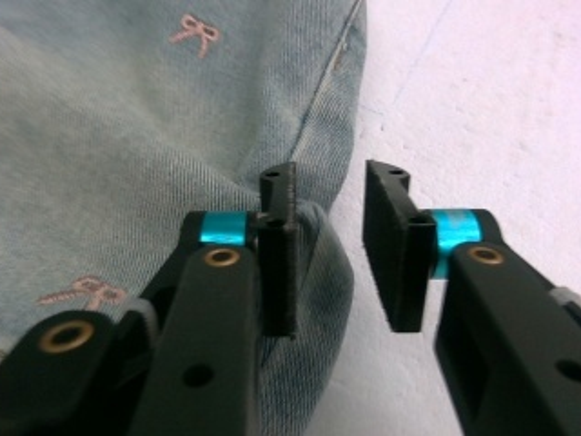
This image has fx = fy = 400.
<question>Which is closer to where the photo was taken from, the spot at (x=414, y=335) or the spot at (x=164, y=84)?</question>
<answer>The spot at (x=414, y=335).</answer>
<question>Which one is more in the foreground, the spot at (x=478, y=17) or the spot at (x=572, y=209)?</question>
<answer>The spot at (x=572, y=209).</answer>
<question>What's the distance to the spot at (x=574, y=246) from the camera position in centimeters?</question>
<answer>14.4 cm.</answer>
<question>7.7 cm: is the spot at (x=15, y=142) farther than that from the camera? Write 1 for yes and 0 for no.</question>
<answer>1</answer>
